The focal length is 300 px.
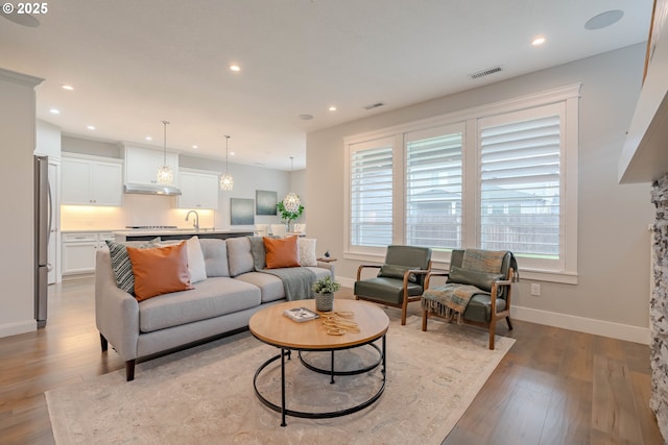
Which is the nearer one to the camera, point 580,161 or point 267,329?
point 267,329

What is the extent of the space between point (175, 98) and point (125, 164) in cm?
338

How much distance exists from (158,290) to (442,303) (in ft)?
8.72

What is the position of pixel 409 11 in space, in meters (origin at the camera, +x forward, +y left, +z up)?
(2.57, -0.64, 1.78)

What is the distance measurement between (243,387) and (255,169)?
27.1 ft

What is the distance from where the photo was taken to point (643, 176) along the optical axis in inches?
66.8

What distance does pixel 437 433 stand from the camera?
171 cm

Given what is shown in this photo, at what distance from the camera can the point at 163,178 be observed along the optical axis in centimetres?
554

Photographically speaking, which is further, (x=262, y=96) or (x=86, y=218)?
(x=86, y=218)

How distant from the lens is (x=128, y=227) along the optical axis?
7051mm

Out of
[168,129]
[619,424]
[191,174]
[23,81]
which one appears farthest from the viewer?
[191,174]

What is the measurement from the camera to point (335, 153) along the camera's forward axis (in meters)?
5.66

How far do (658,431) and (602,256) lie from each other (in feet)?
6.43

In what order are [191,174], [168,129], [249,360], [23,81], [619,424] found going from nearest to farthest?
[619,424] < [249,360] < [23,81] < [168,129] < [191,174]

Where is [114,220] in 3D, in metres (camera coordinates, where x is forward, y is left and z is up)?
(6.88, 4.96, 0.05)

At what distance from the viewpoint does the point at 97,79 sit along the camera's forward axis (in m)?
3.79

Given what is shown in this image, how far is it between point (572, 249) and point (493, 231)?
2.69 ft

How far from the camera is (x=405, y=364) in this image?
2504 millimetres

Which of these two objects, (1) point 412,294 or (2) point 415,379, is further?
(1) point 412,294

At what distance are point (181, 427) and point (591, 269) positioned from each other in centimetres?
399

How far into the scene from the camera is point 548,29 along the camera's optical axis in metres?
2.79

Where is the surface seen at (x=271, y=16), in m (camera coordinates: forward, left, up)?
(2.61, 0.53, 1.77)

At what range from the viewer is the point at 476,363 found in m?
2.55
